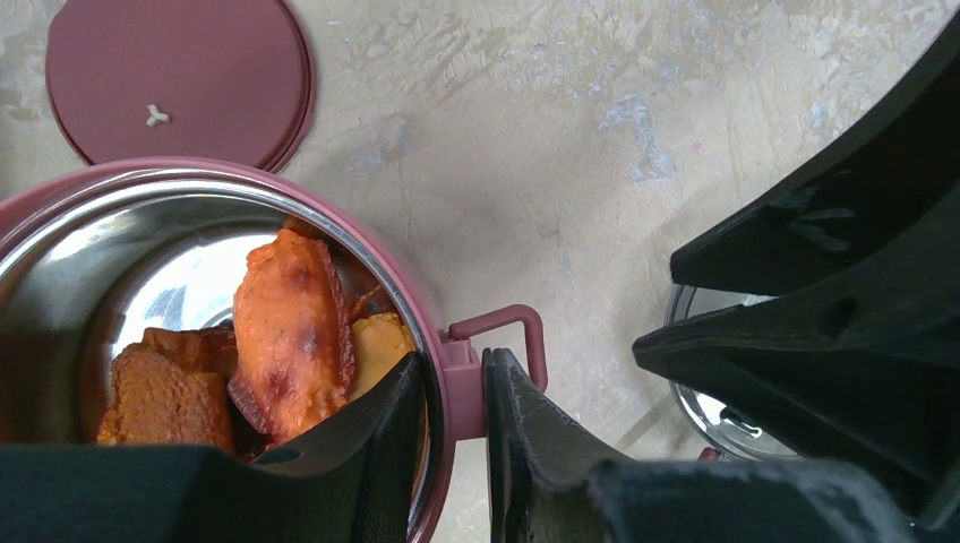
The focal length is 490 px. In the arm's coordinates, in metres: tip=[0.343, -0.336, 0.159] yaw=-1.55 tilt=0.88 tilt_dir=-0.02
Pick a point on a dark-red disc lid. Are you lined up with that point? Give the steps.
Dark-red disc lid: pixel (181, 74)
Going straight down, the gripper lands at: (461, 352)
Gap right in the picture ≈ -0.156 m
Gap up in the picture ≈ 0.137 m
Picture right, in the arm's axes = (cos(yaw), sin(yaw)) = (cos(-1.55), sin(-1.55)) = (0.021, -1.000)
Picture up, in the arm's axes = (-sin(yaw), cos(yaw)) = (1.000, 0.021)
Move = gap right · picture right + gap up · picture up = -0.156 · (0.021, -1.000) + 0.137 · (1.000, 0.021) = (0.134, 0.159) m
Goal = tip + move = (0.343, -0.336) + (0.134, 0.159) = (0.477, -0.177) m
Length of the move = √(0.134² + 0.159²) = 0.208 m
Lined up (within 0.02 m)? 0.208 ≥ 0.02, so no
